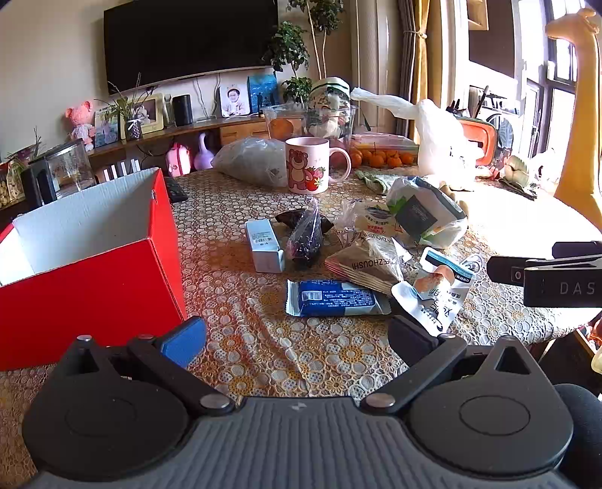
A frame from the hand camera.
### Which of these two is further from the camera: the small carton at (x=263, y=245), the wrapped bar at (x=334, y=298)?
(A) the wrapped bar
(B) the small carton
B

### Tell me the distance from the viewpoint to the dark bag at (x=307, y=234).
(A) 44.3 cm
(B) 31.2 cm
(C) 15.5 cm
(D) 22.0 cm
B

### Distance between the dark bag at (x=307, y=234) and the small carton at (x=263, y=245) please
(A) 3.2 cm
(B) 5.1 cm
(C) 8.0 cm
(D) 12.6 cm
B

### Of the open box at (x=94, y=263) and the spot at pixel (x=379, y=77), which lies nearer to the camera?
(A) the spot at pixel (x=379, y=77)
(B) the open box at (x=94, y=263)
B

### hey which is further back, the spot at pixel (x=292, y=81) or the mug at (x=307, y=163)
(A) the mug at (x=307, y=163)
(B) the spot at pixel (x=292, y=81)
B

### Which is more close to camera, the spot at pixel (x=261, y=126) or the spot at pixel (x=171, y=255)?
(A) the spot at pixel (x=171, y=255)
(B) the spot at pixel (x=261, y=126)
A

